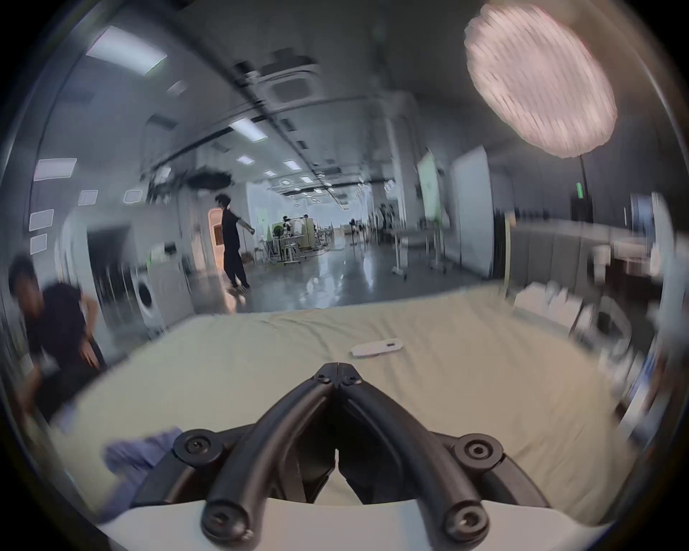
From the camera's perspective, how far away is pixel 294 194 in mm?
6432

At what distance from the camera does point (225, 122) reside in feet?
10.403

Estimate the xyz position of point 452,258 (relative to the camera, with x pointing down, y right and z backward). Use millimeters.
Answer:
(-366, 2143, -3699)

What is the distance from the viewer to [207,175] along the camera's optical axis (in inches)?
200.15

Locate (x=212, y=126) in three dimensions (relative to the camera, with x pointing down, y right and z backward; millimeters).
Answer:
(-3399, -2990, -3135)

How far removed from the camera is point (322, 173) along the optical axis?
6.372 m

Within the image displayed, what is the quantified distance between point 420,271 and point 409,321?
2.962 metres

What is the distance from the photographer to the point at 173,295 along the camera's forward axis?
1.946 metres

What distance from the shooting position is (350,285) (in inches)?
123.92

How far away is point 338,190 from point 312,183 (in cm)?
92.2

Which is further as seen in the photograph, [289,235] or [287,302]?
[289,235]

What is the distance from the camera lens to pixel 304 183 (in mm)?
6384

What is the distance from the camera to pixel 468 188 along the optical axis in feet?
8.726

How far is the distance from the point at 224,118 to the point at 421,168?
4536 millimetres

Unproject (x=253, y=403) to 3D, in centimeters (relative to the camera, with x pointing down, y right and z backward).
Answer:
(32.5, -23.3, -42.1)

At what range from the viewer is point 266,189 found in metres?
6.241

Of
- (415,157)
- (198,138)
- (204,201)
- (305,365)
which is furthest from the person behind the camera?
(204,201)

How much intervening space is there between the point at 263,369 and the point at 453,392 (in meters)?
0.547

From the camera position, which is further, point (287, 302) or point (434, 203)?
point (434, 203)

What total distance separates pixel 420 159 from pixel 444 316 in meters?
5.545

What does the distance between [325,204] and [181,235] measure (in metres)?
5.189

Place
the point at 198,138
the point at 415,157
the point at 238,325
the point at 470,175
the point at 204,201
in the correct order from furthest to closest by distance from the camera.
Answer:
1. the point at 204,201
2. the point at 415,157
3. the point at 198,138
4. the point at 470,175
5. the point at 238,325

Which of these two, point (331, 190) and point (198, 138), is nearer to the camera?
point (198, 138)
